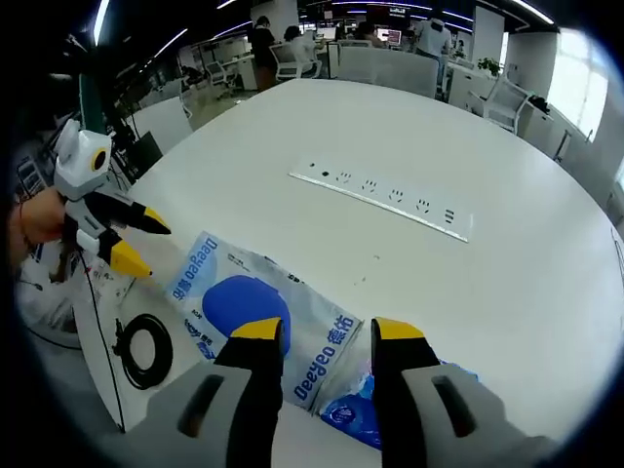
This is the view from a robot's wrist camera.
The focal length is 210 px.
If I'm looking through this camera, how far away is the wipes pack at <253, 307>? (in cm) about 18.9cm
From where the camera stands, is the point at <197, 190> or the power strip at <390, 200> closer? the power strip at <390, 200>
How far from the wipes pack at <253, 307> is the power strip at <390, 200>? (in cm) about 22.1cm
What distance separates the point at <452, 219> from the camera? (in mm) about 249mm
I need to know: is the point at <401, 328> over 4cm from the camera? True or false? true
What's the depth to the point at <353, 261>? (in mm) about 226mm
